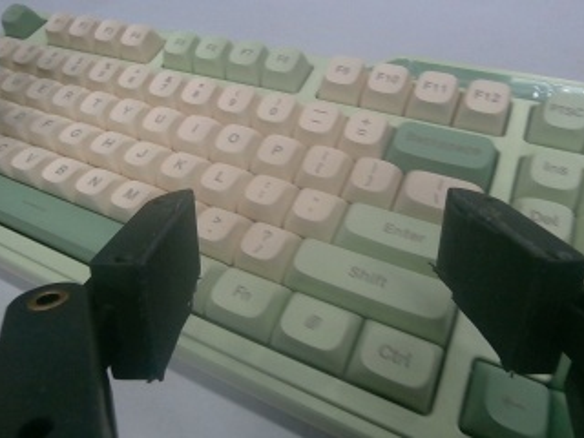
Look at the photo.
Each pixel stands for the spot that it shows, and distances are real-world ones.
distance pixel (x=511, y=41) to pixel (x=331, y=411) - 231 millimeters
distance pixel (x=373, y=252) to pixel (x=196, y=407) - 77 millimeters
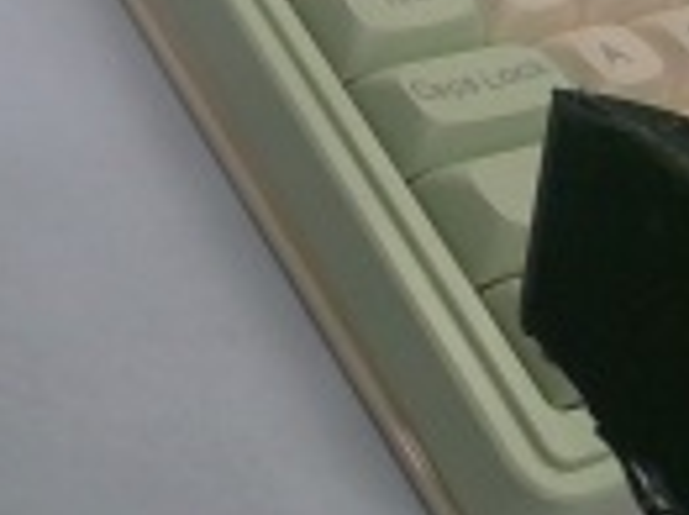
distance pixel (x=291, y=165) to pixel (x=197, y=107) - 28 millimeters
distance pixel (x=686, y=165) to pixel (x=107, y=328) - 100 millimeters
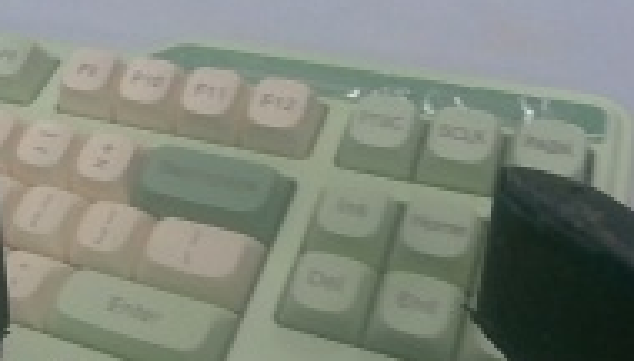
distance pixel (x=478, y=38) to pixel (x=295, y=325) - 148 millimeters
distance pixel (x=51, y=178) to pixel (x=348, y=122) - 78 millimeters
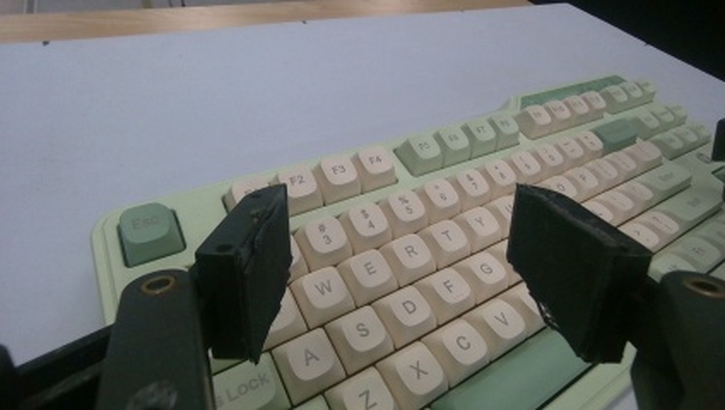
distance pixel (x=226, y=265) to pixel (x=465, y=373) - 89 millimeters
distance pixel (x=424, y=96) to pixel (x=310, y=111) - 94 millimeters
